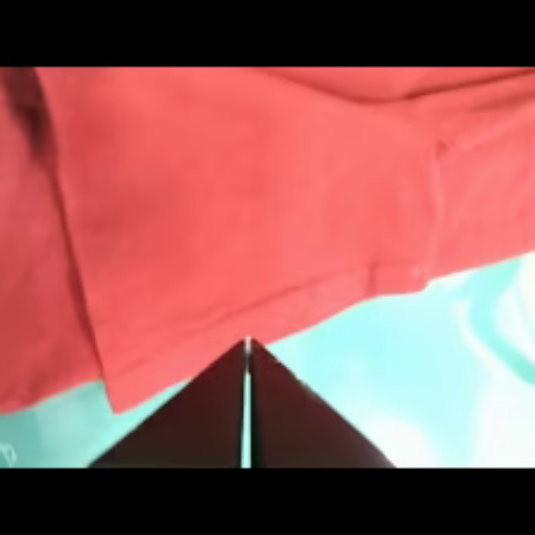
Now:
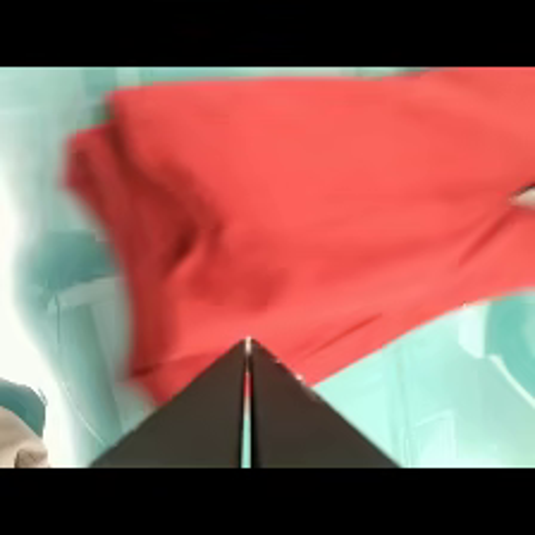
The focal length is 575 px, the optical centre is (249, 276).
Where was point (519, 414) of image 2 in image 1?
[468, 381]
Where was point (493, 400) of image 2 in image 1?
[440, 364]
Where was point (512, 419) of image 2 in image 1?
[459, 387]
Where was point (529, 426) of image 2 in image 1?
[476, 396]
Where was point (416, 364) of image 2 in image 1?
[352, 315]
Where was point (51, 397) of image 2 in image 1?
out of view
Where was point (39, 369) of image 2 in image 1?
out of view
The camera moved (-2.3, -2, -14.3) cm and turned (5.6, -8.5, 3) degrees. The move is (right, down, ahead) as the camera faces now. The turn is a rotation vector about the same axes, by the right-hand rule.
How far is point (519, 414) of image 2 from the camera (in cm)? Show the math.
In image 1: (468, 381)
Lens distortion: small
Without the rotation = (468, 381) rotated by (-5.6, 8.5, -3) degrees = (586, 435)
Parallax in x = 586 - 519 = 67 px
Pixels from centre = 586 - 249 = 337 px
Depth = (focal length · move right - pixels from centre · move ahead) / parallax = (575 · (-2.3) - 337 · (-14.3)) / 67 = (-1322.5 - (-4819.1)) / 67 = 3496.6 / 67 = 52.2 cm
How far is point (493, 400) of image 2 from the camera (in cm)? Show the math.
In image 1: (440, 364)
Lens distortion: small
Without the rotation = (440, 364) rotated by (-5.6, 8.5, -3) degrees = (552, 417)
Parallax in x = 552 - 493 = 59 px
Pixels from centre = 552 - 249 = 303 px
Depth = (focal length · move right - pixels from centre · move ahead) / parallax = (575 · (-2.3) - 303 · (-14.3)) / 59 = (-1322.5 - (-4332.9)) / 59 = 3010.4 / 59 = 51.0 cm
